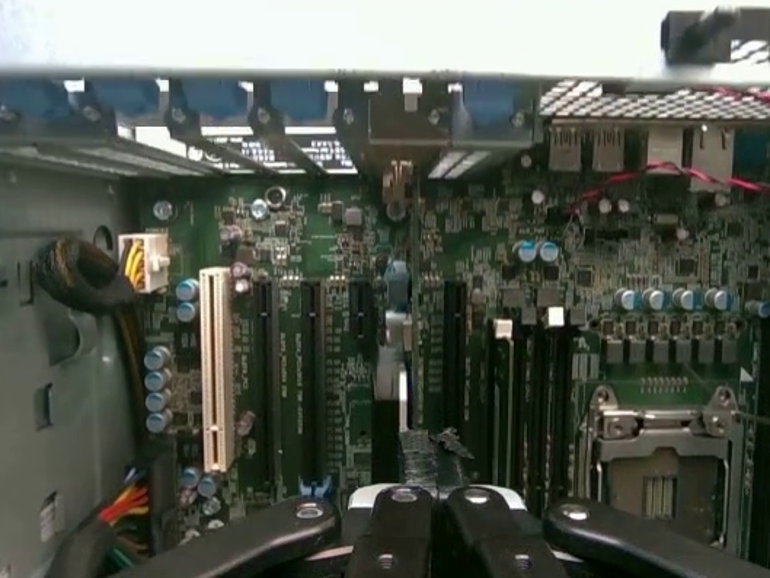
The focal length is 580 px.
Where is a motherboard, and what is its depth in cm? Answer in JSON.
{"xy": [542, 318], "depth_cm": 24.1}
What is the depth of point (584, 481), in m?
0.26
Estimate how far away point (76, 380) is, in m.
0.21
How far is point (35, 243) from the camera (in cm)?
18.6
